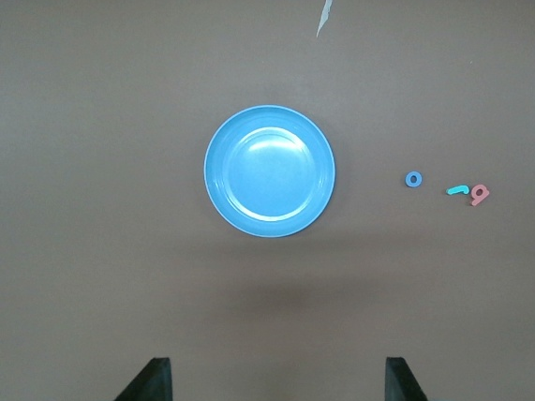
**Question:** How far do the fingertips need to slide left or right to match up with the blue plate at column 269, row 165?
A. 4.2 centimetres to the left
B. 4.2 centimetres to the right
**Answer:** A

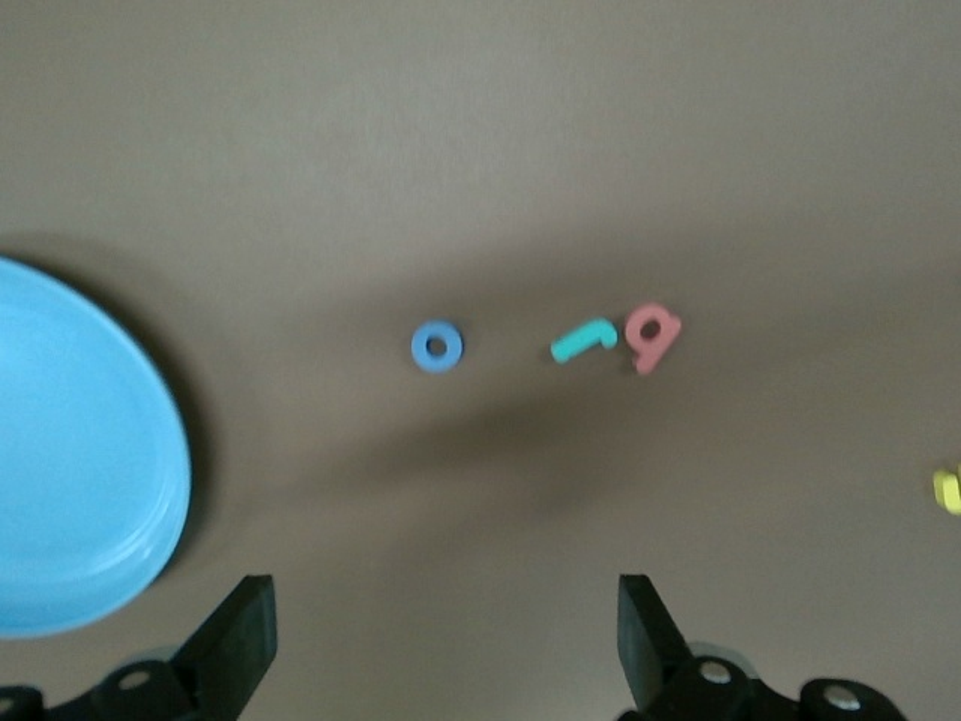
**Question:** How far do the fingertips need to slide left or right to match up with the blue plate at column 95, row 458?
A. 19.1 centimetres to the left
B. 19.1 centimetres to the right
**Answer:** A

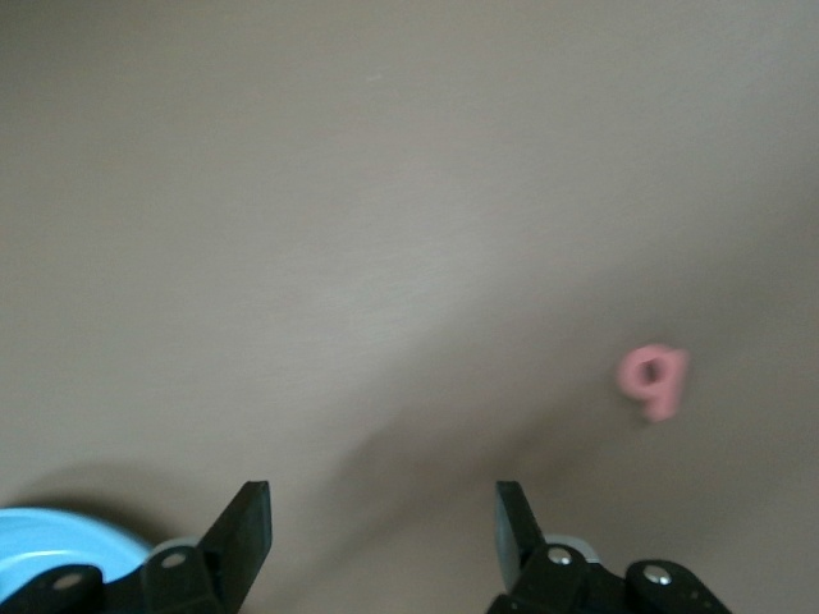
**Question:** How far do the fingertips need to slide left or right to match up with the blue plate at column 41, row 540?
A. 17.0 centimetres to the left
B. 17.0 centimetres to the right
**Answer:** A

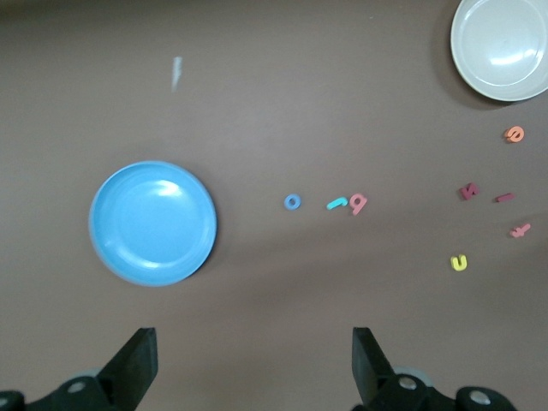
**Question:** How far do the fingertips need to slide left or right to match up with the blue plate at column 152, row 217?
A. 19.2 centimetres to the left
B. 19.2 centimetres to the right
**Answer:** A

